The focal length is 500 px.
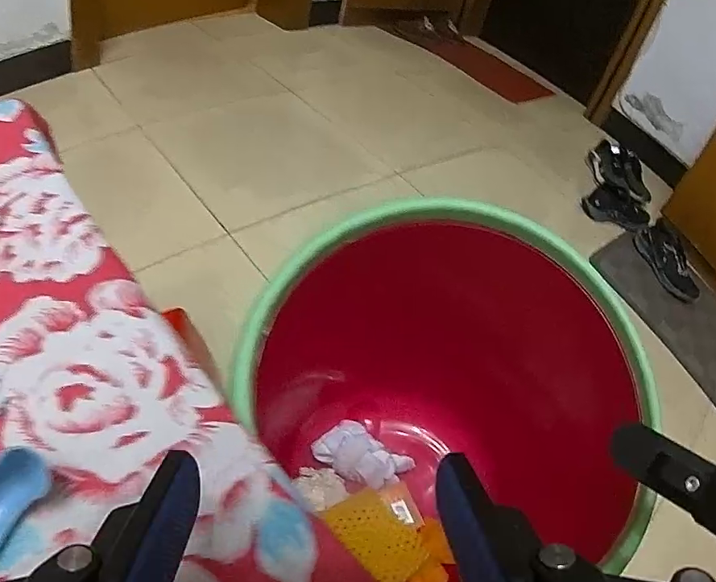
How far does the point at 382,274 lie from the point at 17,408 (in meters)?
0.236

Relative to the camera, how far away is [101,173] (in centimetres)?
105.5

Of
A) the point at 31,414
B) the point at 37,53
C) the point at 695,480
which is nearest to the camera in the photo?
the point at 695,480

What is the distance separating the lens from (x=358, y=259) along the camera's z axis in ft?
1.007

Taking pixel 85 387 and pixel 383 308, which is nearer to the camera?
pixel 85 387

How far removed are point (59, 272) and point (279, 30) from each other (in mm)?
1968

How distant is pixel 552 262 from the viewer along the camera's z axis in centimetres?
30.3

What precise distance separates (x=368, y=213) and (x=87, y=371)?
0.601 feet

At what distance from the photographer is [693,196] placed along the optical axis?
1.331 metres

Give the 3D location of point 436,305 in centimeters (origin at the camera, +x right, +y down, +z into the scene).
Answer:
(5.8, 1.0, 36.5)

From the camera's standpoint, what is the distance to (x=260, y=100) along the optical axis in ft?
4.596

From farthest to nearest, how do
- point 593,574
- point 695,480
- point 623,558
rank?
1. point 623,558
2. point 695,480
3. point 593,574

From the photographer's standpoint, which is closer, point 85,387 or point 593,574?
point 593,574

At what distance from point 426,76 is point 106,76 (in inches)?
46.13

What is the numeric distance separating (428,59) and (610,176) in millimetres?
932

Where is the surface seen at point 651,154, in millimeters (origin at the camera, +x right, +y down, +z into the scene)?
(1294, -621, 1853)

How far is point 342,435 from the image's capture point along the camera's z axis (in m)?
0.432

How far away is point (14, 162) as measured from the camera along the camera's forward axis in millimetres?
232

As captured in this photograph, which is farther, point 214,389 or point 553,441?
point 553,441

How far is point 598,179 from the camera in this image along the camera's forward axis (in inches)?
61.67

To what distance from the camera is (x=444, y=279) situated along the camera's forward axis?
34.3cm

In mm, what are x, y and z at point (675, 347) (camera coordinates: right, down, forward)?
(843, 129, 1111)

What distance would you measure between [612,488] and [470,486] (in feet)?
0.705
